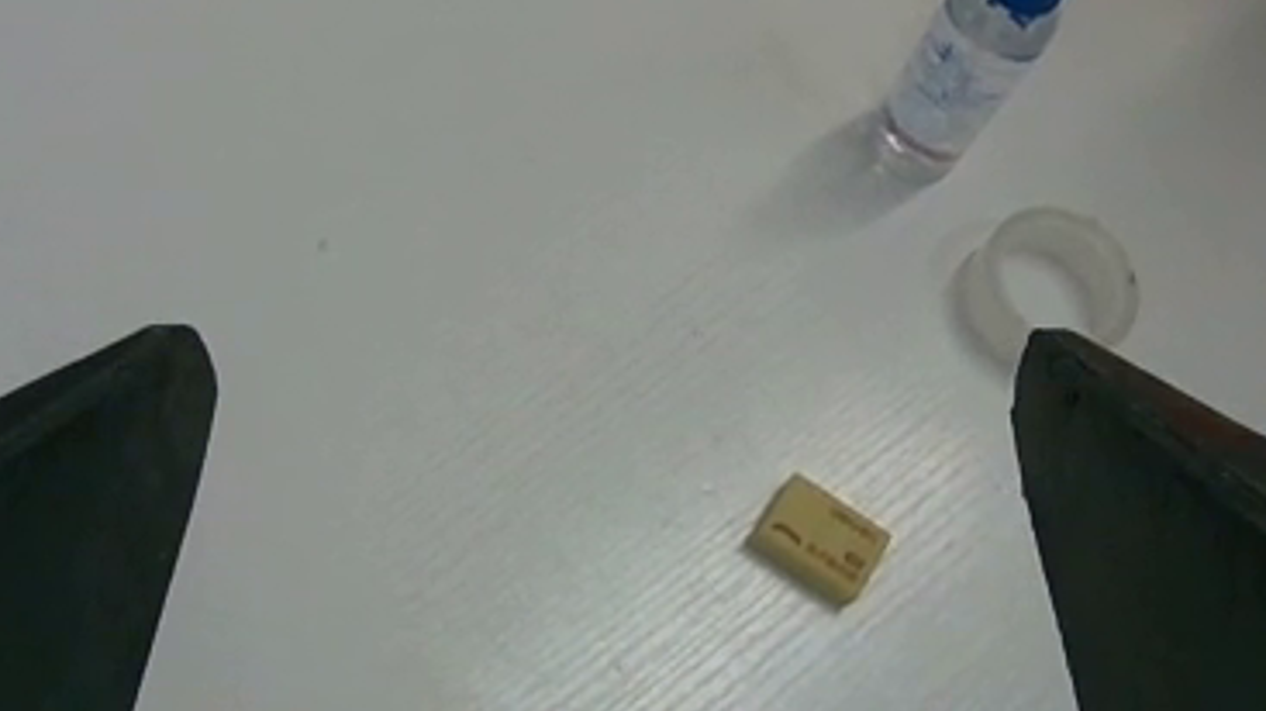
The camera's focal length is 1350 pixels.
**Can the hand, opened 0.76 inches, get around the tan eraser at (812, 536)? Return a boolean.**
False

